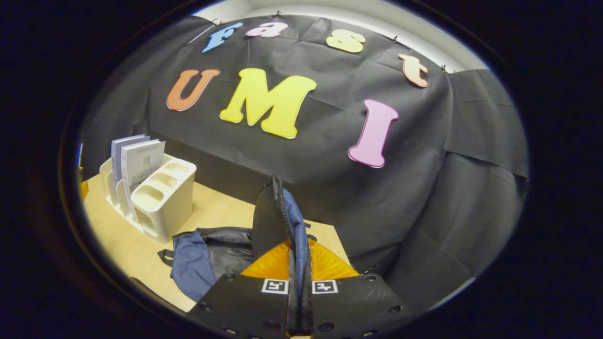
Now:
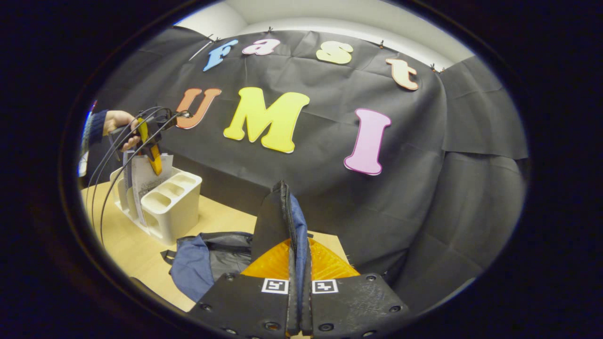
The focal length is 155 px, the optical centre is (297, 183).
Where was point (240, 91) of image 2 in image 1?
[241, 72]
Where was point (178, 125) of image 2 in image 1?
[170, 107]
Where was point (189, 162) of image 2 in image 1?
[181, 146]
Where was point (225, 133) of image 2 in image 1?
[221, 116]
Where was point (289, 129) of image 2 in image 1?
[293, 114]
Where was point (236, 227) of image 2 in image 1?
[233, 217]
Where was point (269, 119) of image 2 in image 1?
[271, 102]
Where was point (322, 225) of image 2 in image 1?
[320, 215]
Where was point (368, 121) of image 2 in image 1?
[375, 113]
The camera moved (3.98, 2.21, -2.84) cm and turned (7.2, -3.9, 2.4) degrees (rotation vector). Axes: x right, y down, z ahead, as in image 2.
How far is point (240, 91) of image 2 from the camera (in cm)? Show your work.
In image 1: (241, 72)
Lens distortion: too large to triangulate
Depth by eye: about 60.5 cm
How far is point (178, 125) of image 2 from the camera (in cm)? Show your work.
In image 1: (170, 107)
Lens distortion: too large to triangulate
Depth by eye: about 63.9 cm
